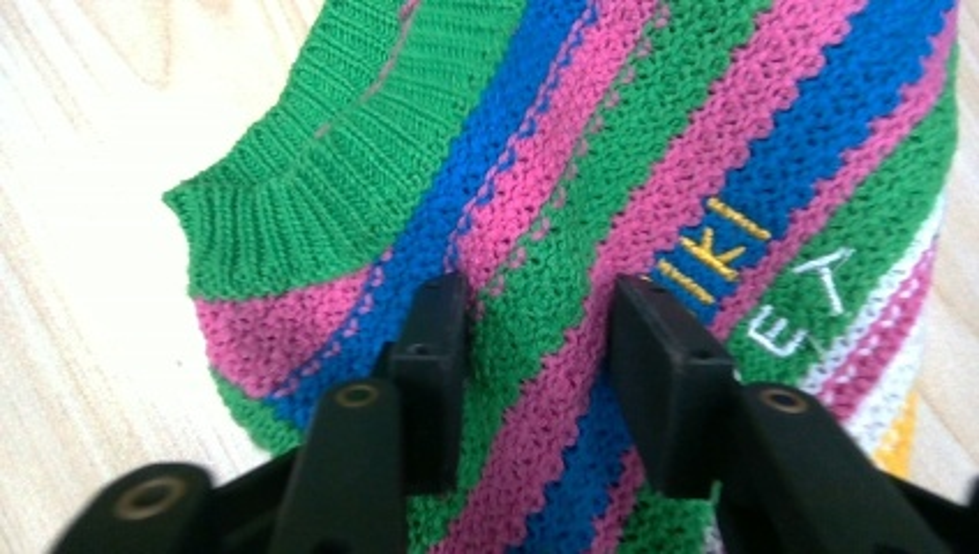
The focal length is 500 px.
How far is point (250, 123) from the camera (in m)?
0.116
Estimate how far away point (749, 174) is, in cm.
8.6
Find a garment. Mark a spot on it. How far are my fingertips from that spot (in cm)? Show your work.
Where the fingertips would meet: pixel (528, 306), depth ≈ 11.2 cm
Garment: pixel (645, 174), depth ≈ 8.9 cm
Forward = object depth - fingertip depth = 8.9 - 11.2 = -2.3 cm
Right of the fingertips ≈ 1.9 cm
Down from the fingertips ≈ -2.5 cm
Straight-line distance = √(forward² + right² + down²) = √((-2.3)² + 1.9² + (-2.5)²) = 3.9 cm
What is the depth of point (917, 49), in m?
0.083
